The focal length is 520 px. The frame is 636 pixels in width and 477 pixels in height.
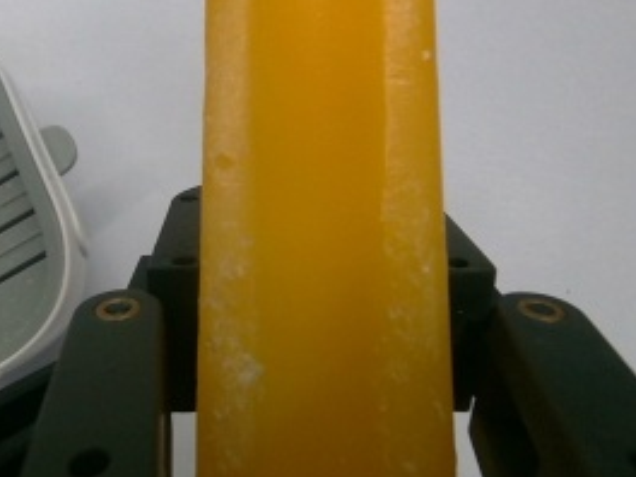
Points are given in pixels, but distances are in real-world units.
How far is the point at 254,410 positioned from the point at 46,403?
0.085 ft

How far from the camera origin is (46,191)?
0.537ft

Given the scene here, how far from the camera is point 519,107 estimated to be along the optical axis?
0.272 m

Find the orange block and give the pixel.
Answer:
[326,242]

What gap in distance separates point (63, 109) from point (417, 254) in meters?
0.210

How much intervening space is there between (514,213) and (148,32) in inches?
7.69

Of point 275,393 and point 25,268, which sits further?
point 25,268

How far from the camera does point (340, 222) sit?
0.074 m

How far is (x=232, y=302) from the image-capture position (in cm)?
7.2

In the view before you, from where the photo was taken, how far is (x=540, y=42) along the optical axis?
11.18 inches

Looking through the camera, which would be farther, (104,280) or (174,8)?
(174,8)

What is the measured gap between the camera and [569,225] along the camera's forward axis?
0.259m

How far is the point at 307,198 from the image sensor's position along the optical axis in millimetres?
74

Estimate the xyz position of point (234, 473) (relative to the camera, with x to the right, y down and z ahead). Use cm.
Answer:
(-1.1, 3.1, 6.8)

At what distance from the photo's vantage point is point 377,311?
73 millimetres

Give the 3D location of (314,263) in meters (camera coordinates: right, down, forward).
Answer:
(-0.001, 0.003, 0.073)

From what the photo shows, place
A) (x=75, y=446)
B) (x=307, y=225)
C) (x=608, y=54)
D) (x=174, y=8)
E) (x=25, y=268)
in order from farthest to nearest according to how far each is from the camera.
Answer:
(x=608, y=54) > (x=174, y=8) > (x=25, y=268) > (x=307, y=225) > (x=75, y=446)
